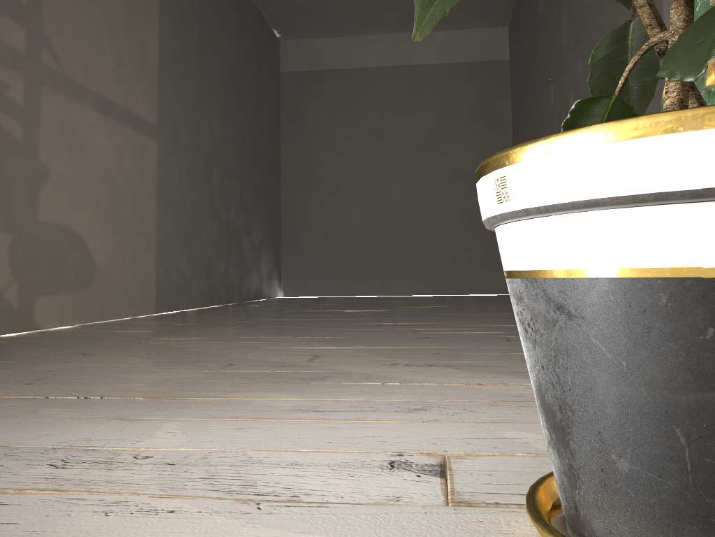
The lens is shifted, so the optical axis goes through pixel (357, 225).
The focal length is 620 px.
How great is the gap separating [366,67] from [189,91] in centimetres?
311

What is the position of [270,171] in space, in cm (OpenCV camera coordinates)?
(-94, -59, 668)

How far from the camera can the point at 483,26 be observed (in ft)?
22.8

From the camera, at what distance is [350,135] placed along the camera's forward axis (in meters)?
7.09

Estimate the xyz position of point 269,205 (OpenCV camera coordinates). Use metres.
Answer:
(-0.94, -0.22, 6.62)

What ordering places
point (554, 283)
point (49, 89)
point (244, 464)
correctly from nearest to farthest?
1. point (554, 283)
2. point (244, 464)
3. point (49, 89)

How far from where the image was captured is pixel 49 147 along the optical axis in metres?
2.78

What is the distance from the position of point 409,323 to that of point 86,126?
187 centimetres

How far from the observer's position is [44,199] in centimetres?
273

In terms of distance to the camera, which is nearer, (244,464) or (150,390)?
(244,464)

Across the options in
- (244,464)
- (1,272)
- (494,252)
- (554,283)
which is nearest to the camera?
(554,283)

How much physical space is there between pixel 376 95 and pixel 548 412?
22.4 ft

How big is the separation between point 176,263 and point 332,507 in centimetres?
376

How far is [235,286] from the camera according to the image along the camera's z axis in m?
5.38

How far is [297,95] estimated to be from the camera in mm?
7202

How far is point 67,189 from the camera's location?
291cm

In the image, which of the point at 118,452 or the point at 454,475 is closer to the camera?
the point at 454,475

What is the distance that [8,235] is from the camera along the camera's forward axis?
249 cm

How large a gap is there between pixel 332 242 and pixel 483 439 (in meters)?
6.25

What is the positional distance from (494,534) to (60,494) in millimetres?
417

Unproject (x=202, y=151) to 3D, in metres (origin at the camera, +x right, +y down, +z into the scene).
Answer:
(-1.17, -0.56, 4.67)

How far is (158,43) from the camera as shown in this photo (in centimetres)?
394

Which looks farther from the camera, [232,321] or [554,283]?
[232,321]
